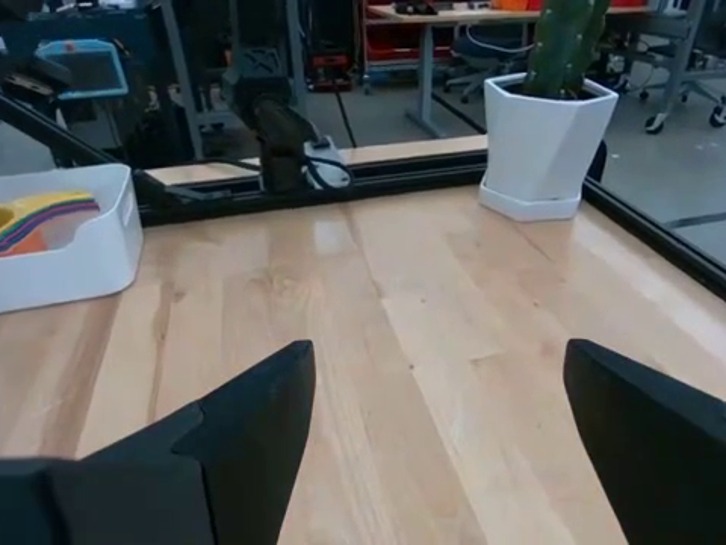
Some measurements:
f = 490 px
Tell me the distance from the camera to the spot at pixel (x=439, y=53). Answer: Approximately 364.7cm.
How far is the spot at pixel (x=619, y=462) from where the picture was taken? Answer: It's about 8.2cm away.
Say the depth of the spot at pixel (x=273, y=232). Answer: Roughly 54.5cm from the viewpoint.
